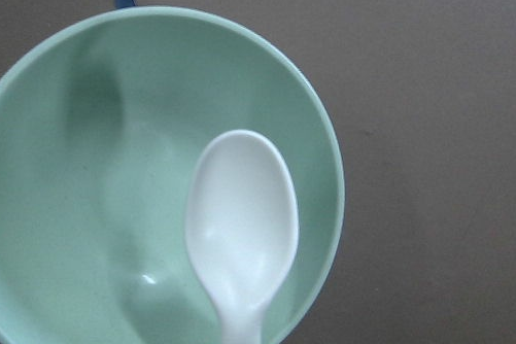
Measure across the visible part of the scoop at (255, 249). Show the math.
Actual span ~ 3.3 cm
Endpoints: (187, 249), (296, 249)
Span in pixels = 296 - 187 = 109 px
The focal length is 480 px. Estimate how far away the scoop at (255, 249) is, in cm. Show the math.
Distance from the camera = focal length * actual span / span in pixels = 480 * 3.3 / 109 = 14.5 cm
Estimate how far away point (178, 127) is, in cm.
21.4
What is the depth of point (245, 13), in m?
0.23
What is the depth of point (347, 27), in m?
0.24
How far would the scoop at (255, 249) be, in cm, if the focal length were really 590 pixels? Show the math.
Distance from the camera = focal length * actual span / span in pixels = 590 * 3.3 / 109 = 17.9 cm
